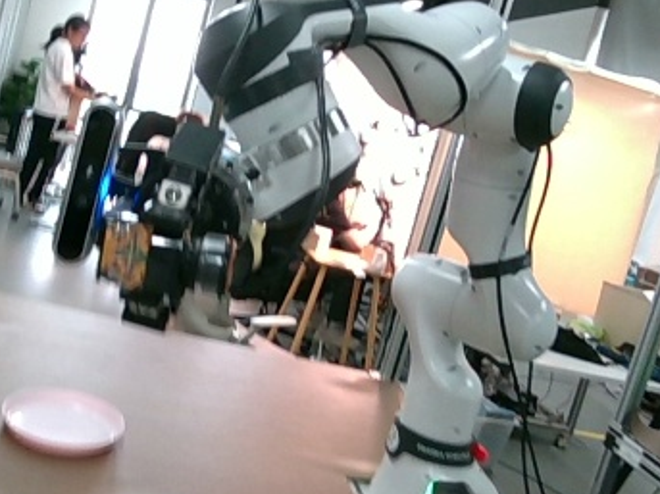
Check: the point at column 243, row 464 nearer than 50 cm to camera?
No
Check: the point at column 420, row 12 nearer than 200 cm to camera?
Yes
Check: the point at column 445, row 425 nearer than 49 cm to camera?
No
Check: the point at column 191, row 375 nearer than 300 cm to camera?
Yes
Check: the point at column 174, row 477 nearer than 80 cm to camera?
No
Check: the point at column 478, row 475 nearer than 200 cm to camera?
Yes
